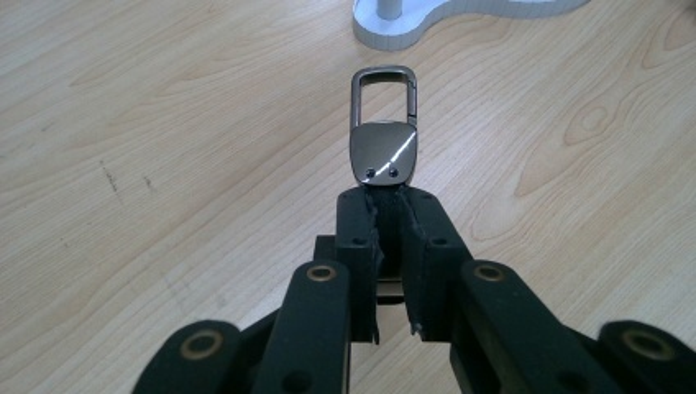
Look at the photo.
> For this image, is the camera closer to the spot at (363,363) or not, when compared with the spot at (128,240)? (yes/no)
Yes
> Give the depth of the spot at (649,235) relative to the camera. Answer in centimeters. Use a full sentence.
The spot at (649,235) appears at a camera distance of 22.0 centimetres.
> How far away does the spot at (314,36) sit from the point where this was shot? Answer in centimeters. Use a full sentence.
The spot at (314,36) appears at a camera distance of 29.1 centimetres.
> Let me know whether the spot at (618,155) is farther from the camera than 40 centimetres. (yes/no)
No
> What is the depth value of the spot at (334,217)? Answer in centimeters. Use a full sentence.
From the viewpoint of this photo, the spot at (334,217) is 23.2 centimetres away.
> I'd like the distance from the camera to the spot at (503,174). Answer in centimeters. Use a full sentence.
Relative to the camera, the spot at (503,174) sits at a depth of 23.9 centimetres.
